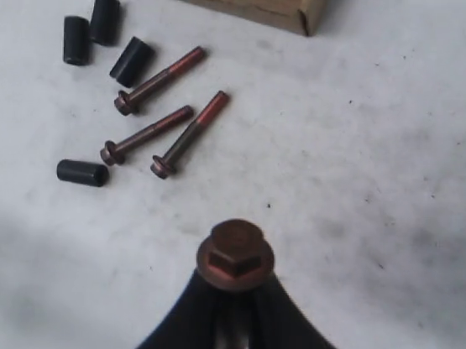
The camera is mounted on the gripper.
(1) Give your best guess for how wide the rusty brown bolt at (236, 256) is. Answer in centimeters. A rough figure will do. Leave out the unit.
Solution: 2
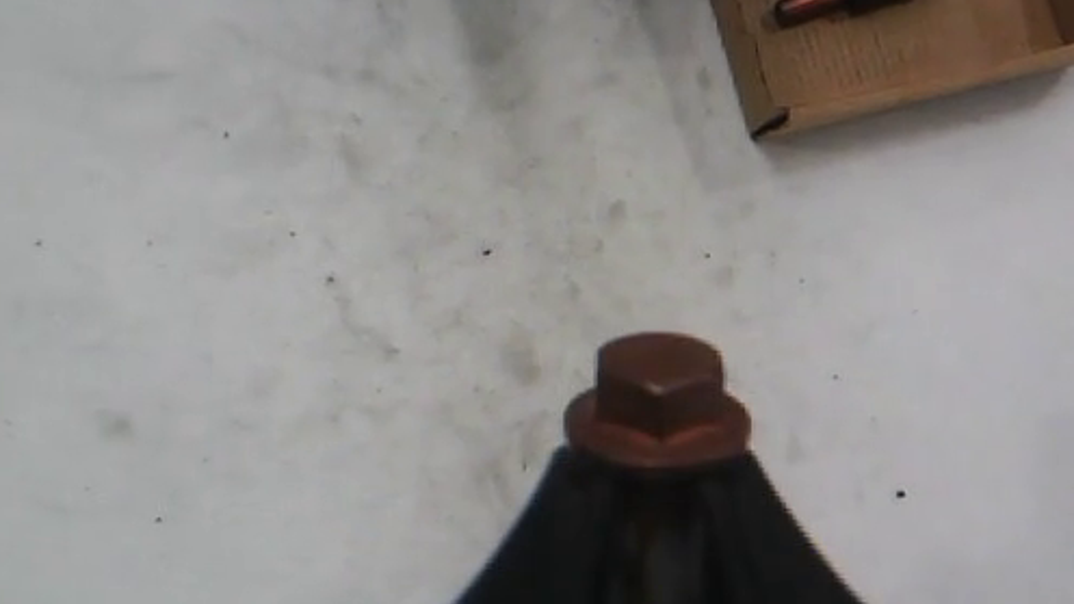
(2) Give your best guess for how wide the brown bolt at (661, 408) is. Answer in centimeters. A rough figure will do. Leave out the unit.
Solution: 2
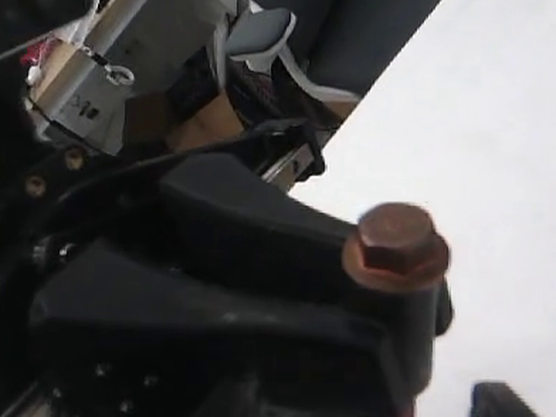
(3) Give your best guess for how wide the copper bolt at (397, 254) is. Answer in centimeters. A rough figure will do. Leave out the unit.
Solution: 2
